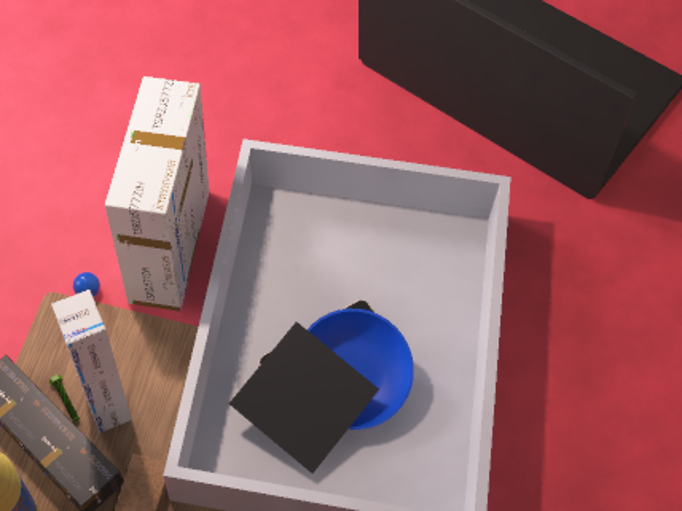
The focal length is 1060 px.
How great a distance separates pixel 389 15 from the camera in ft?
4.039

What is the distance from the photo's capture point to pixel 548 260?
122.7 centimetres

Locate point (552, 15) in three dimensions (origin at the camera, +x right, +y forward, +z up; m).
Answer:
(0.273, 1.404, 0.313)

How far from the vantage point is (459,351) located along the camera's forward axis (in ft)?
3.798

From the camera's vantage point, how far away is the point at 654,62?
1.370m

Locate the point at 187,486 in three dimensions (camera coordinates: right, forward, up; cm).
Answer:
(-14.6, 100.8, -22.0)

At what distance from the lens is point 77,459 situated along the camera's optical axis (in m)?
1.033

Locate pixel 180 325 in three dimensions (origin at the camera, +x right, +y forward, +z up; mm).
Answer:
(-175, 1155, -77)

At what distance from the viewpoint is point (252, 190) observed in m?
1.248

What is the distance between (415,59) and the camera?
50.05 inches

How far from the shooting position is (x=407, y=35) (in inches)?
48.89

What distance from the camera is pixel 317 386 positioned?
108.3 centimetres
